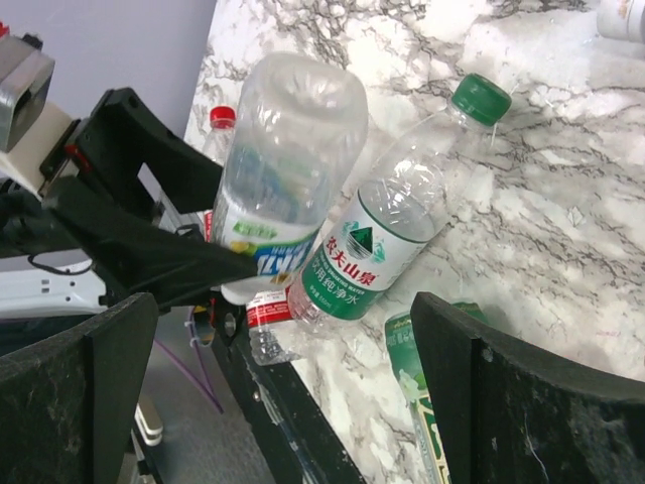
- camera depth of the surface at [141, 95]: 0.706 m.
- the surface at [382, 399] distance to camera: 0.365 m.
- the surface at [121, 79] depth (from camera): 0.677 m.
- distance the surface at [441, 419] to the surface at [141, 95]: 0.732 m.
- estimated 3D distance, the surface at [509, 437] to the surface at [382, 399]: 0.298 m.
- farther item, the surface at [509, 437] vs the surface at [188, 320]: The surface at [188, 320].
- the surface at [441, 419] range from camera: 0.121 m.
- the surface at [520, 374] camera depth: 0.080 m.
